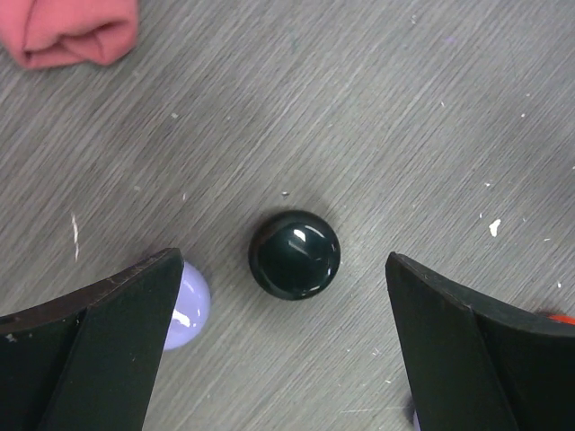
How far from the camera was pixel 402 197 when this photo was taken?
8.00 inches

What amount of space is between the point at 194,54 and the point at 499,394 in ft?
0.602

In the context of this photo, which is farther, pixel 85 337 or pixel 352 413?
pixel 352 413

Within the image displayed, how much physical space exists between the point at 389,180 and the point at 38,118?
187 millimetres

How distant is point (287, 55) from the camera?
7.21 inches

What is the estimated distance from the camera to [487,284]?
0.219 m

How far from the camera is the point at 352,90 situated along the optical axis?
0.190m

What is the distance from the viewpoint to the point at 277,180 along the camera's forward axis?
19.3 cm

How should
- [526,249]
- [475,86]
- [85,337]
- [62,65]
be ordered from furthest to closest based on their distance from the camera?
[526,249]
[475,86]
[62,65]
[85,337]

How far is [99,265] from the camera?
0.619 ft

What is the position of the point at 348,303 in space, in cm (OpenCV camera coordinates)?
(3.6, 5.1, 21.0)

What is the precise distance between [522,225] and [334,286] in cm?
12.3

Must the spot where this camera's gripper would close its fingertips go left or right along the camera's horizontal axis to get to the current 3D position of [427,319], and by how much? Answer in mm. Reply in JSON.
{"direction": "right", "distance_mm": 45}

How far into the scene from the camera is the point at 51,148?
17.6 cm

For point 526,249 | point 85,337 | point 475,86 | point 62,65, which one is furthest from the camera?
point 526,249

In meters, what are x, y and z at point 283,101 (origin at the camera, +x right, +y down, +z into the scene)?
(-0.002, -0.062, 0.187)

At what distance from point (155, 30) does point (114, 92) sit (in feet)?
0.122

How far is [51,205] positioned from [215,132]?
0.093m

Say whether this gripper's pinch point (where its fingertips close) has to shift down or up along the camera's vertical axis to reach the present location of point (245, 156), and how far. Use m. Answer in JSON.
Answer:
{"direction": "up", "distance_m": 0.049}

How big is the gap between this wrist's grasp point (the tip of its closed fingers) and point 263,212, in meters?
0.051

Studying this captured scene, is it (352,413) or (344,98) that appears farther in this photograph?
(352,413)

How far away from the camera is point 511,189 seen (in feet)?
0.691

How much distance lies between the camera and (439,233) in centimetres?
21.0

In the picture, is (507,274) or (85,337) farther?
(507,274)

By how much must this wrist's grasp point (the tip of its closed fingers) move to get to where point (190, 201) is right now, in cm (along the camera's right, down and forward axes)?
(-5.0, -2.5, 4.0)

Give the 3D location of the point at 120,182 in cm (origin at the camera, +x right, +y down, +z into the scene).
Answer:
(-8.7, -1.8, 18.3)

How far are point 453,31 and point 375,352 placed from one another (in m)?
0.191
